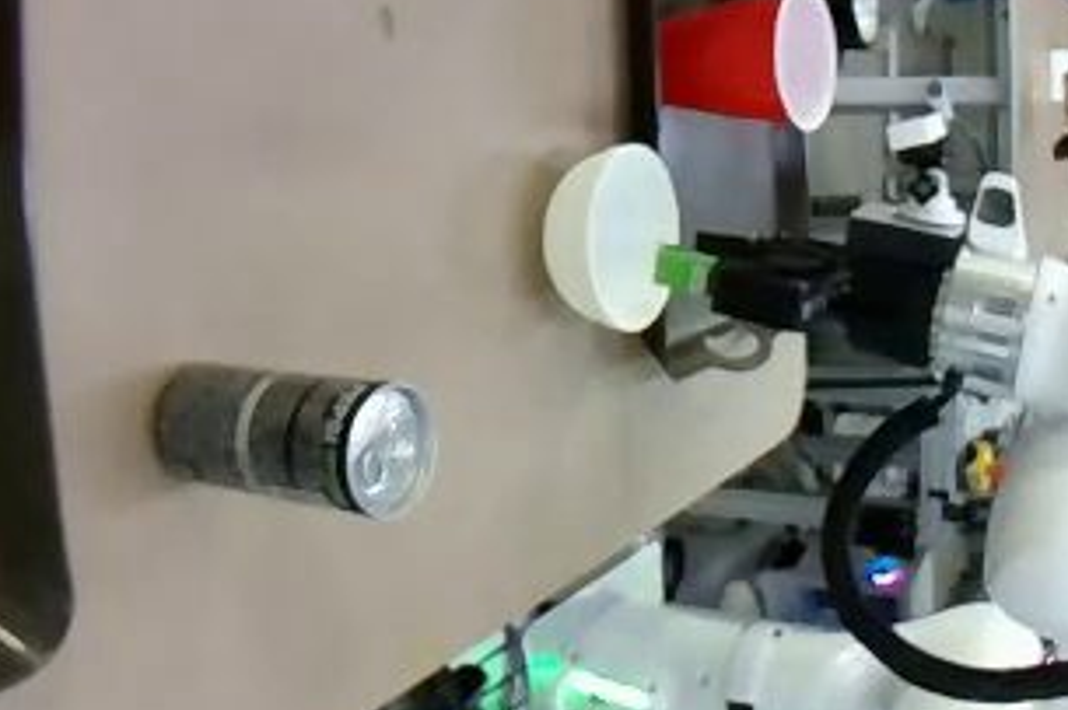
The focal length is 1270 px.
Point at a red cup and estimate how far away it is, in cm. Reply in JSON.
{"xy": [754, 57], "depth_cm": 94.0}
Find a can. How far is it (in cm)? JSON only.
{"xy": [348, 442], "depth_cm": 49.9}
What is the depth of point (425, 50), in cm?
74.0
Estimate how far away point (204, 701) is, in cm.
59.9
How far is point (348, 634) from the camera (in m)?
0.703
